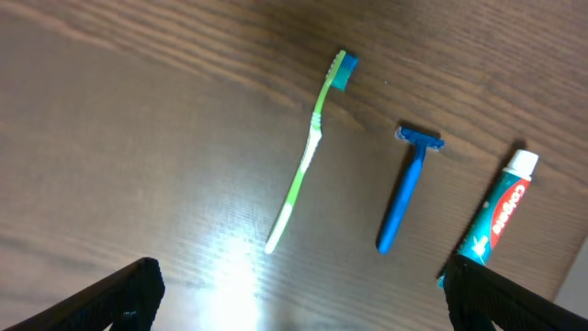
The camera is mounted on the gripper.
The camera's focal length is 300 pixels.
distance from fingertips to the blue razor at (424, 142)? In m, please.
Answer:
approximately 0.205 m
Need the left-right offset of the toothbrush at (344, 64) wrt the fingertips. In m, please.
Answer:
right by 0.041 m
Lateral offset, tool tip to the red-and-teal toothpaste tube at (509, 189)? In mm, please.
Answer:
right by 189 mm
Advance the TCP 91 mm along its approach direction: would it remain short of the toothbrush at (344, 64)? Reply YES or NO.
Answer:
YES
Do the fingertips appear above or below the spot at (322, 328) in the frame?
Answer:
above
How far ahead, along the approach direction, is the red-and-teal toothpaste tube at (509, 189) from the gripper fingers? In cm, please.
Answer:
approximately 15.5 cm
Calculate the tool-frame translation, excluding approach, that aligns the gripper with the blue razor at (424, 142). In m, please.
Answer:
right by 0.111 m, down by 0.023 m
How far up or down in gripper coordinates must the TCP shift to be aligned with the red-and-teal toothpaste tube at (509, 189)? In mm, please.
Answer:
down by 61 mm
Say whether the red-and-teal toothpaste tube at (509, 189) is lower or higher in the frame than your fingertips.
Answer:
higher
